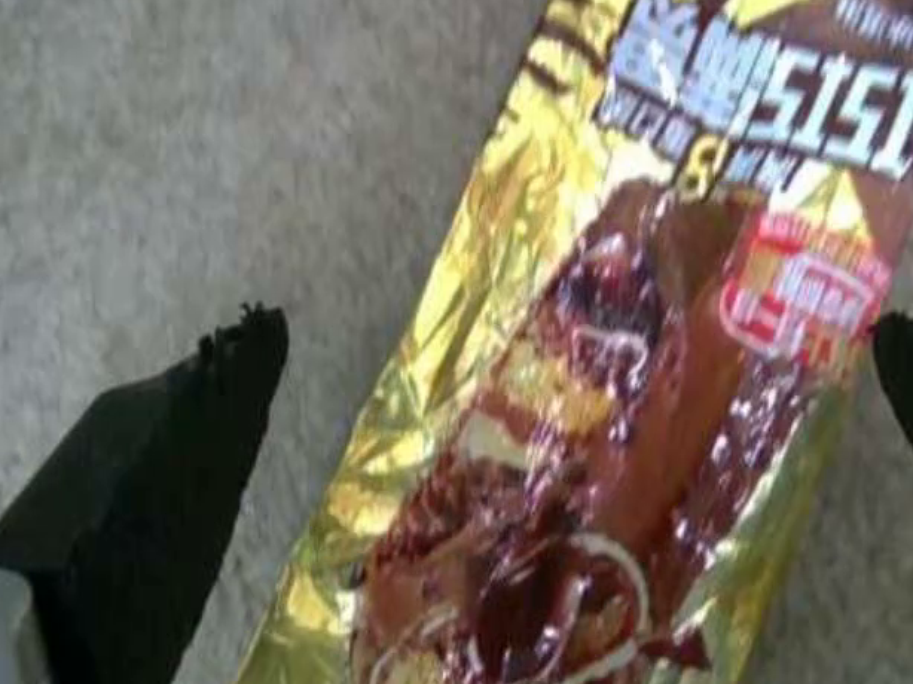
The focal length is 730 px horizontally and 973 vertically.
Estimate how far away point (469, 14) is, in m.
0.153
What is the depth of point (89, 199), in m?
0.156
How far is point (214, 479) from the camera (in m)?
0.098
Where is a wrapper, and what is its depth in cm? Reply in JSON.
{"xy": [536, 571], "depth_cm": 12.0}
